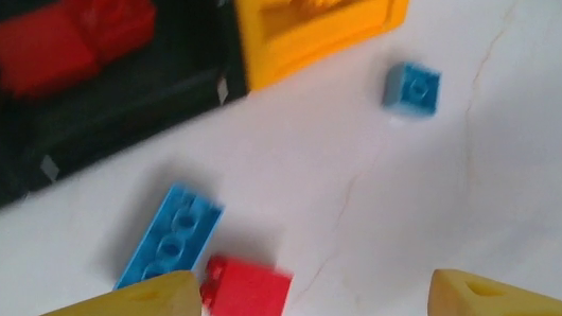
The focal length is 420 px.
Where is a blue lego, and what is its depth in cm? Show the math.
Pixel: (169, 235)
Opposite edges: (144, 234), (196, 262)
Apparent span = √((196 − 144)² + (262 − 234)²) = 59 px
True span ≈ 3.1 cm
Depth = focal length × true span ÷ apparent span = 420 × 3.1 ÷ 59 = 22.1 cm
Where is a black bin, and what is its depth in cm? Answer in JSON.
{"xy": [127, 112], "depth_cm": 19.8}
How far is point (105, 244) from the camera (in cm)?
22.7
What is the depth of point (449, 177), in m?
0.316
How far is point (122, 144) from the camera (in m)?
0.204
